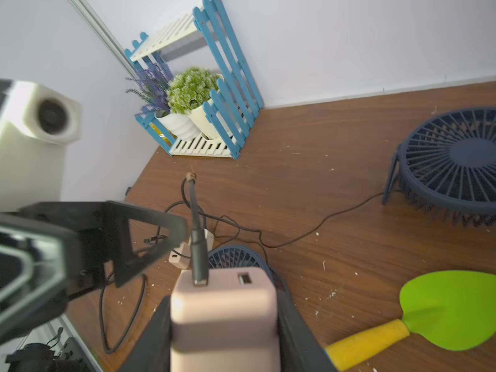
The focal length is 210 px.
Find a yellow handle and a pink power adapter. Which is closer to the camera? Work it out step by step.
Yellow handle: at (369, 345), depth ≈ 24.0 cm
Pink power adapter: at (225, 319), depth ≈ 7.3 cm
Comparison: 7.3 < 24.0
Answer: pink power adapter
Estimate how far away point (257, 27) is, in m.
0.497
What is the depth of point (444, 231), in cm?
28.3
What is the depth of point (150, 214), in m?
0.154
